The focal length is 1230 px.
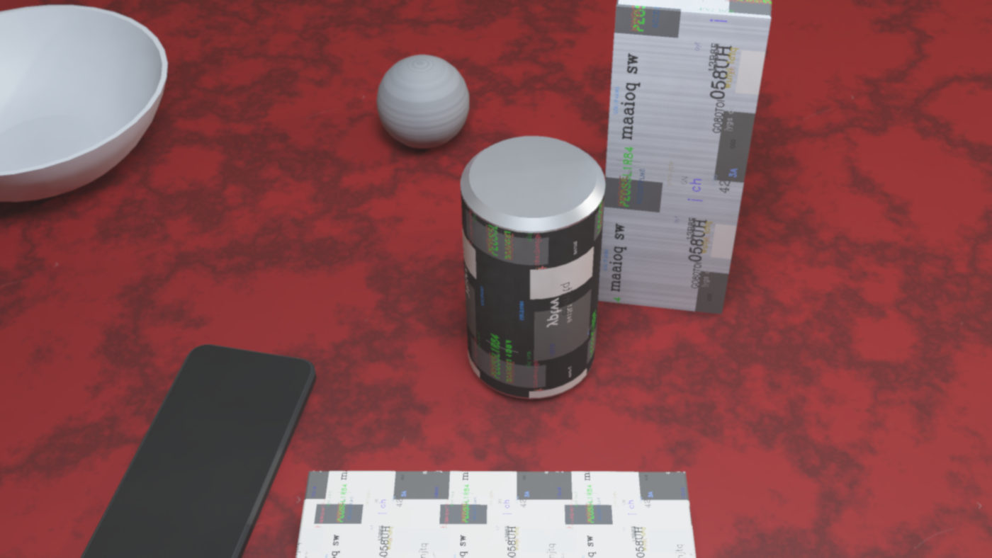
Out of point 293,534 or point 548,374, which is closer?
point 293,534

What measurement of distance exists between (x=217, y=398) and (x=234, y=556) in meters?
0.094

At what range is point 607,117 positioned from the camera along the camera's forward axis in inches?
31.11

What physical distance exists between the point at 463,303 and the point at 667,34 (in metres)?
0.199

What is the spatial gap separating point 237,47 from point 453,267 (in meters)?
0.270

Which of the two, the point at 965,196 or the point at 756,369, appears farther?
the point at 965,196

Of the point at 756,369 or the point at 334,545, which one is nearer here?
the point at 334,545

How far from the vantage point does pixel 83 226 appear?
2.369 ft

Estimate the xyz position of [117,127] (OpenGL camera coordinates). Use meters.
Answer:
(-0.239, 0.096, -0.779)

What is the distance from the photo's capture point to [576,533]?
52.5 cm

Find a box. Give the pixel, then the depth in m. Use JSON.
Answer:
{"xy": [679, 147], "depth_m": 0.591}

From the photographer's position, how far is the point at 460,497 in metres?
0.539

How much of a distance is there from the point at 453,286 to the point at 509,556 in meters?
0.202

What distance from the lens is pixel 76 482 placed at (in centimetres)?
59.1

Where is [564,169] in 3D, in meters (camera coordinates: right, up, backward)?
(0.031, 0.050, -0.563)

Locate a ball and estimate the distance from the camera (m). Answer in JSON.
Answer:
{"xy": [422, 101], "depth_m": 0.729}

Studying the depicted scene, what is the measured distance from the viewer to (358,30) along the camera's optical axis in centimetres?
86.5

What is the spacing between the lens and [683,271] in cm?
64.7

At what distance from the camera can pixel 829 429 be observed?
0.608 metres
